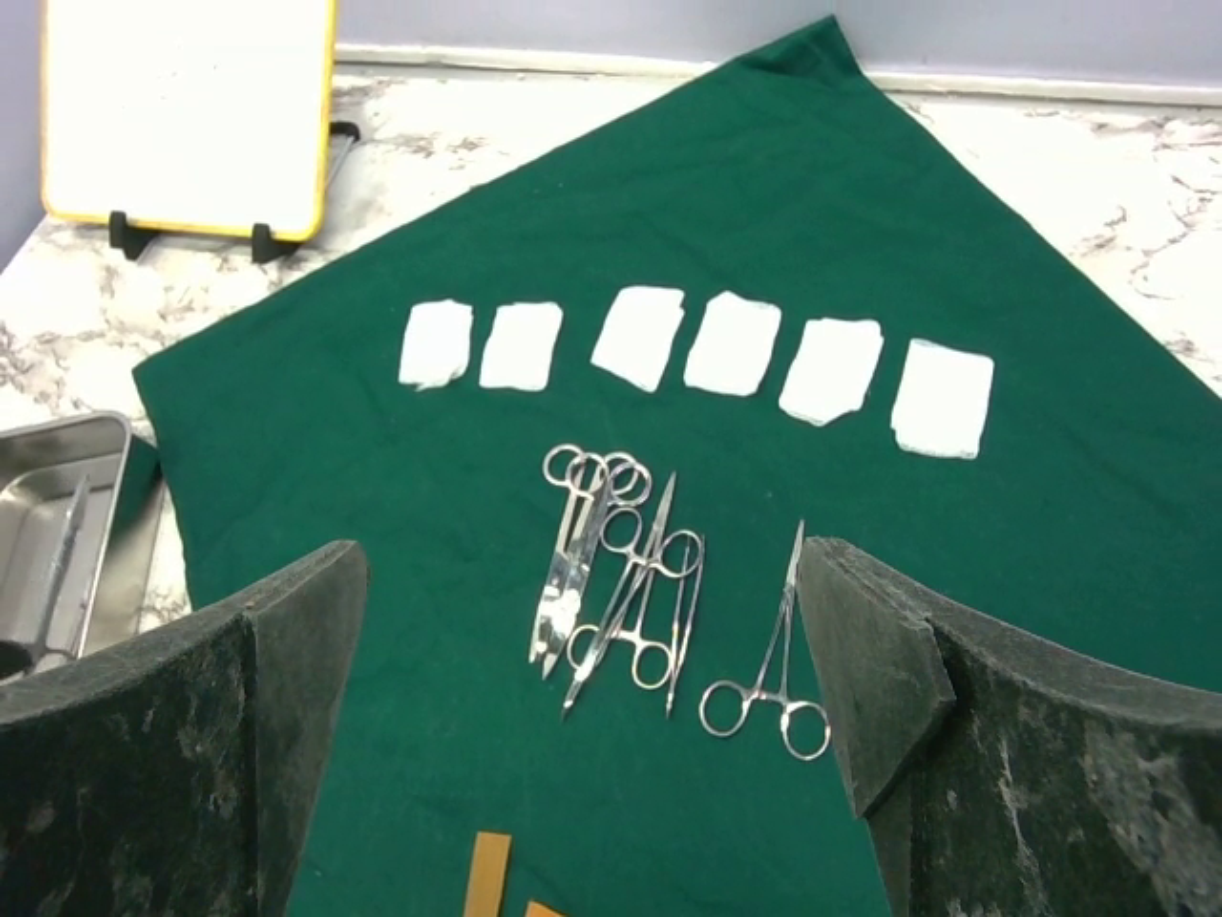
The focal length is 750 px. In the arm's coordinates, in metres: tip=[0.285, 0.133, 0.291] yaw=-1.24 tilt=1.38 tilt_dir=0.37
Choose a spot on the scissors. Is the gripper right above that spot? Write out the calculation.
Scissors: at (753, 692)
Spot straight below the gripper: (704, 745)
Gap right in the image ≈ 0.027 m
Gap up in the image ≈ 0.024 m
Image right, in the arm's axes = (cos(yaw), sin(yaw)) = (cos(-1.24), sin(-1.24)) = (0.325, -0.946)
Image up, in the arm's axes = (-sin(yaw), cos(yaw)) = (0.946, 0.325)
Move = gap right · image right + gap up · image up = 0.027 · (0.325, -0.946) + 0.024 · (0.946, 0.325) = (0.031, -0.018) m
Target = tip + move = (0.285, 0.133) + (0.031, -0.018) = (0.316, 0.115) m
Length of the move = √(0.031² + (-0.018)²) = 0.036 m
Lined up (within 0.02 m)? 0.036 ≥ 0.02, so no
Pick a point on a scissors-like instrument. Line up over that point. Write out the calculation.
Scissors-like instrument: at (642, 558)
Spot straight below the gripper: (704, 745)
Gap right in the image ≈ -0.028 m
Gap up in the image ≈ 0.102 m
Image right, in the arm's axes = (cos(yaw), sin(yaw)) = (cos(-1.24), sin(-1.24)) = (0.325, -0.946)
Image up, in the arm's axes = (-sin(yaw), cos(yaw)) = (0.946, 0.325)
Move = gap right · image right + gap up · image up = -0.028 · (0.325, -0.946) + 0.102 · (0.946, 0.325) = (0.087, 0.060) m
Target = tip + move = (0.285, 0.133) + (0.087, 0.060) = (0.372, 0.193) m
Length of the move = √(0.087² + 0.060²) = 0.106 m
Lined up before moving (within 0.02 m)? 0.106 ≥ 0.02, so no
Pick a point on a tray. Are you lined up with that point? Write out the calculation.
Tray: at (96, 597)
Spot straight below the gripper: (704, 745)
Gap right in the image ≈ -0.362 m
Gap up in the image ≈ 0.092 m
Image right, in the arm's axes = (cos(yaw), sin(yaw)) = (cos(-1.24), sin(-1.24)) = (0.325, -0.946)
Image up, in the arm's axes = (-sin(yaw), cos(yaw)) = (0.946, 0.325)
Move = gap right · image right + gap up · image up = -0.362 · (0.325, -0.946) + 0.092 · (0.946, 0.325) = (-0.031, 0.372) m
Target = tip + move = (0.285, 0.133) + (-0.031, 0.372) = (0.254, 0.505) m
Length of the move = √((-0.031)² + 0.372²) = 0.373 m
Lined up (within 0.02 m)? 0.373 ≥ 0.02, so no
